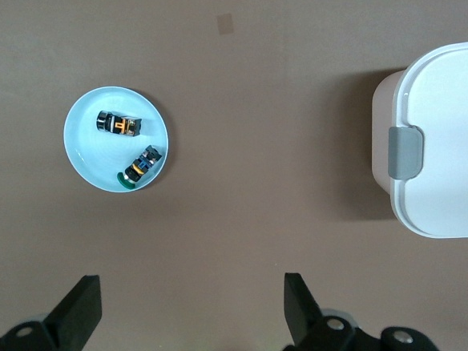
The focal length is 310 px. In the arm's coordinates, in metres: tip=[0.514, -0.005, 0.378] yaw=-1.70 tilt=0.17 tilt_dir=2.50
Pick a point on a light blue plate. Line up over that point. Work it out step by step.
Light blue plate: at (98, 154)
Going straight down, the gripper lands at: (226, 145)
Offset right in the image ≈ -0.232 m
Offset up in the image ≈ -0.015 m
Image right, in the arm's axes = (cos(yaw), sin(yaw)) = (cos(-1.70), sin(-1.70)) = (-0.129, -0.992)
Image up, in the arm's axes = (-sin(yaw), cos(yaw)) = (0.992, -0.129)
Move = offset right · image right + offset up · image up = -0.232 · (-0.129, -0.992) + (-0.015) · (0.992, -0.129) = (0.015, 0.232) m
Goal = tip + move = (0.514, -0.005) + (0.015, 0.232) = (0.529, 0.227) m
Length of the move = √(0.015² + 0.232²) = 0.232 m
Lined up already (within 0.02 m)? 0.232 ≥ 0.02, so no
